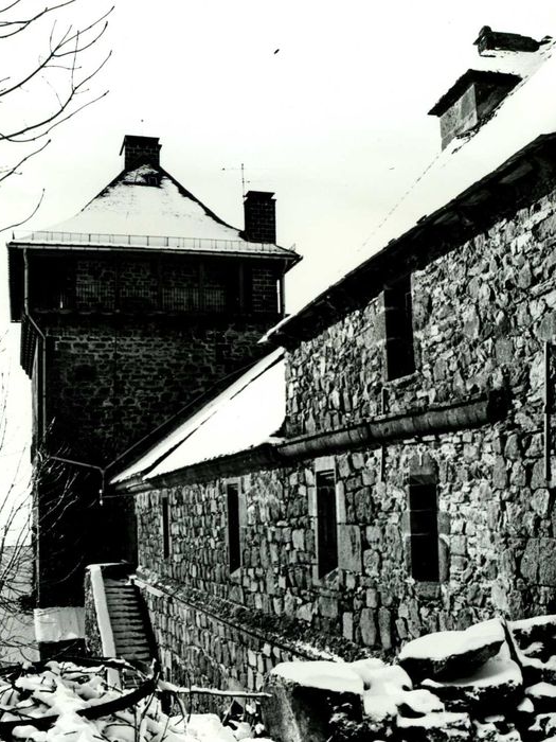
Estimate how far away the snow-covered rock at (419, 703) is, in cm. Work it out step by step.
Edges: (399, 709), (442, 702)
Physical span ≈ 24.3 cm
Span in pixels = √((442 − 399)² + (709 − 702)²) = 44 px
Focal length ≈ 910 px
Depth = focal length × physical span / span in pixels = 910 × 24.3 / 44 = 502.6 cm
